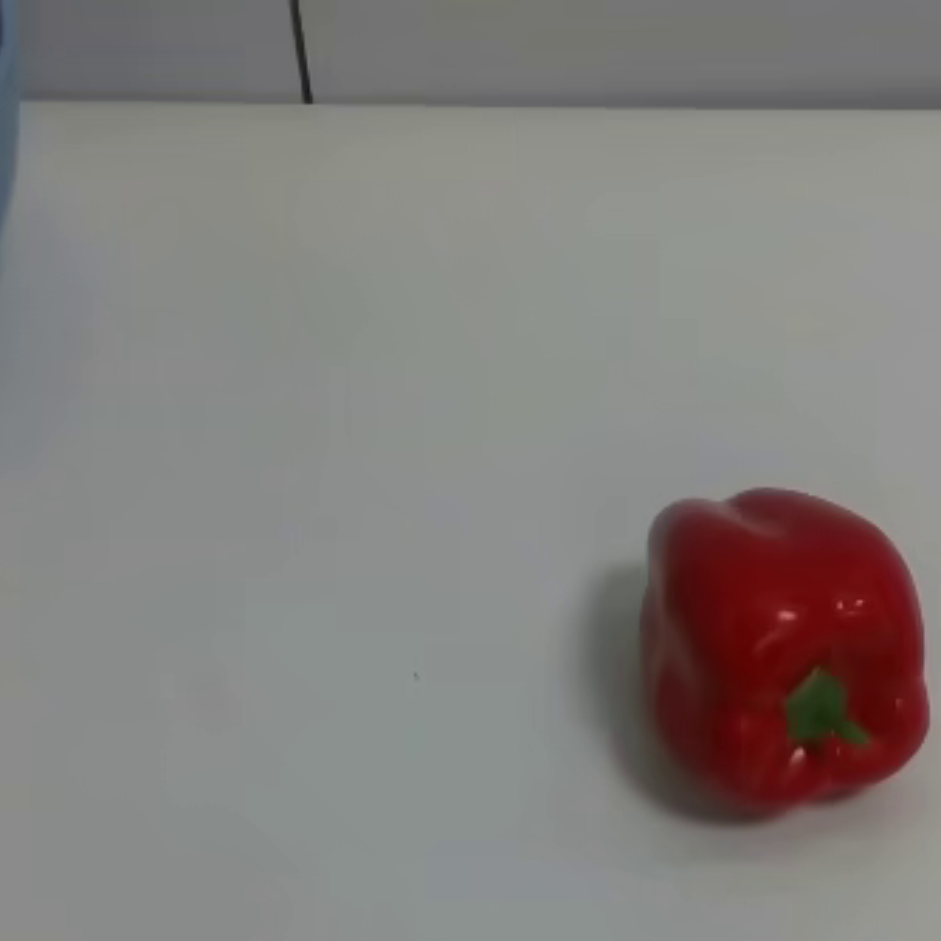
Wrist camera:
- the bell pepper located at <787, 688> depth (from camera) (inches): 17
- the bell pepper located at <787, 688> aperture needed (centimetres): 7
